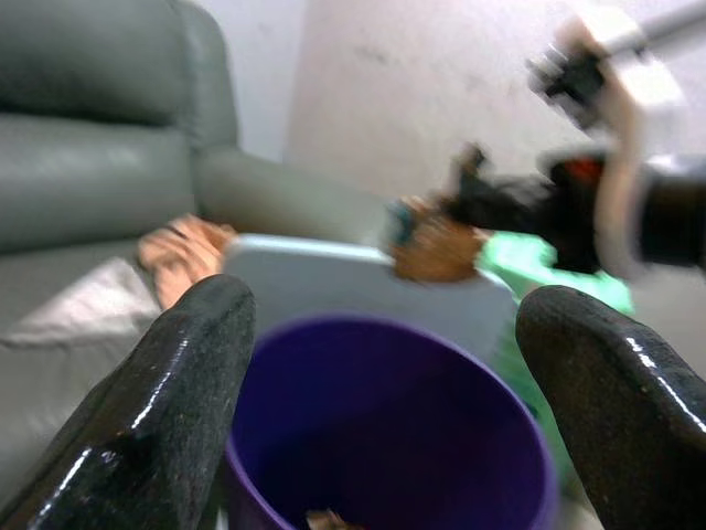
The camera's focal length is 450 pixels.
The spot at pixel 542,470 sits 35 centimeters from the camera.
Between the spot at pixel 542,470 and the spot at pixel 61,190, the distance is 89 centimeters.
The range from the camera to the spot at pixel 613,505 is 7 centimeters.
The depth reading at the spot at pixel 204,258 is 82 centimeters.
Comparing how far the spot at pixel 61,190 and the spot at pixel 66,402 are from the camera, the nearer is the spot at pixel 66,402.
